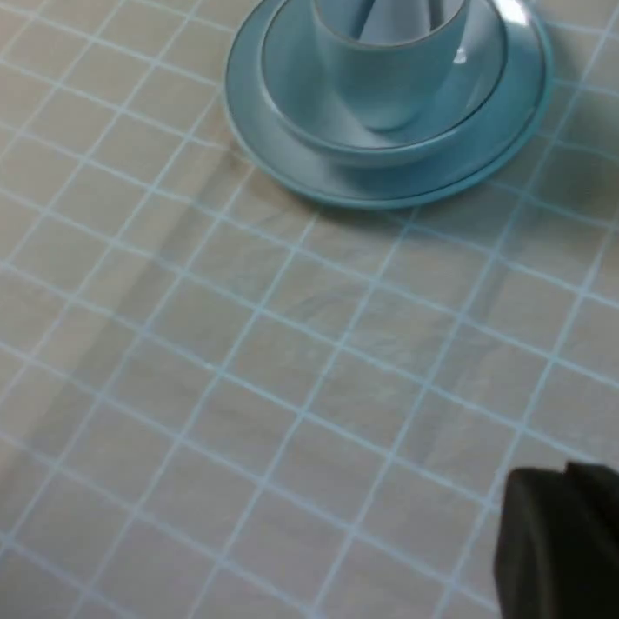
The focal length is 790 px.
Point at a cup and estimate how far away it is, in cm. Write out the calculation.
Pixel: (386, 76)
Opposite edges: (322, 62), (452, 62)
Apparent span = 452 - 322 = 130 px
Actual span ≈ 6.3 cm
Distance from the camera = focal length * actual span / apparent span = 790 * 6.3 / 130 = 38.3 cm
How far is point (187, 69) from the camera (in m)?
0.49
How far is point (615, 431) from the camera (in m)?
0.37
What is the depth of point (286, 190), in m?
0.44
